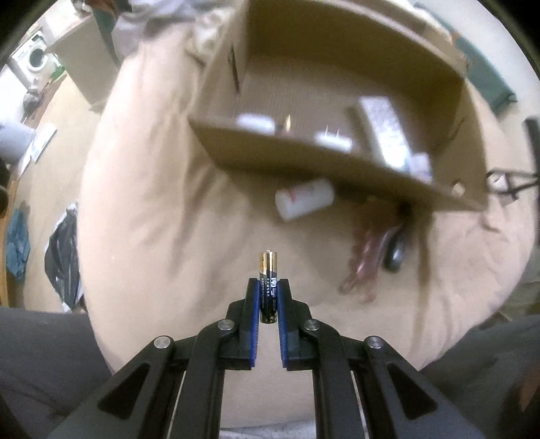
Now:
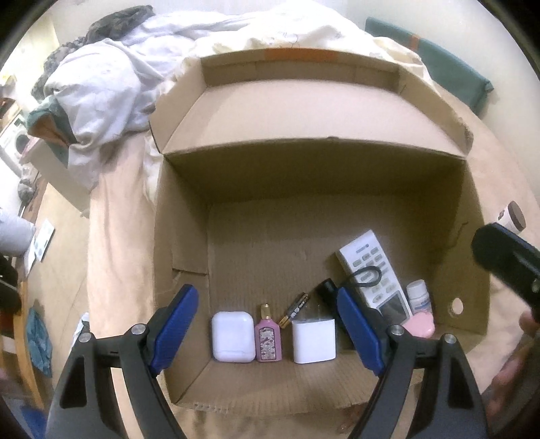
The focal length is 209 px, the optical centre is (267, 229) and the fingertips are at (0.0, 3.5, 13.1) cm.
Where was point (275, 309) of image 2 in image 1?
[298, 130]
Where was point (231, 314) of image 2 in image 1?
[256, 118]
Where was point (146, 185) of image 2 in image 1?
[195, 42]
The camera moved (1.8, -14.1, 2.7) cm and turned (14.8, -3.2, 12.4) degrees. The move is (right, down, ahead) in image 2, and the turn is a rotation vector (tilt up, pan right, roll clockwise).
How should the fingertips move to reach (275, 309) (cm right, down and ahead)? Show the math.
In image 1: (298, 130)
Lens distortion: too large to triangulate
Depth by eye ≈ 20.4 cm
Right of the camera ≈ 0.8 cm
Down from the camera ≈ 8.2 cm
Offset = (right, down, depth) - fingertips = (0.8, 8.2, 20.4) - (0.0, 3.5, 13.1) = (0.8, 4.7, 7.3) cm
Between the fingers? no
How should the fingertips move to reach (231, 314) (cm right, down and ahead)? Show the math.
In image 1: (256, 118)
Lens distortion: too large to triangulate
Depth by eye ≈ 19.2 cm
Right of the camera ≈ -3.6 cm
Down from the camera ≈ 8.3 cm
Offset = (right, down, depth) - fingertips = (-3.6, 8.3, 19.2) - (0.0, 3.5, 13.1) = (-3.6, 4.8, 6.1) cm
Between the fingers? no
